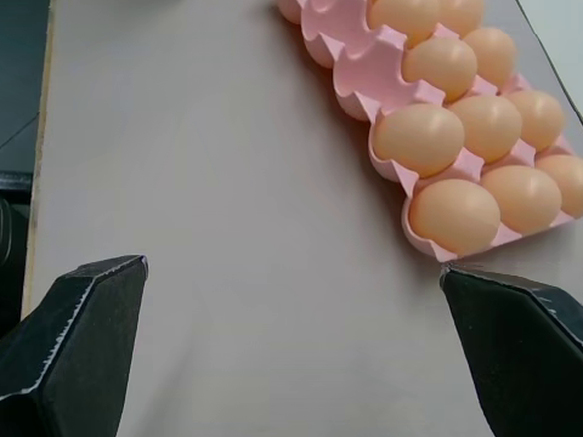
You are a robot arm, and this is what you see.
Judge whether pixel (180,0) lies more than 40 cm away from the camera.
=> No.
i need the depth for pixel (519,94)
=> 29.8 cm.
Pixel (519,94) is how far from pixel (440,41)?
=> 5.8 cm.
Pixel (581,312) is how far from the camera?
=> 7.0 cm.
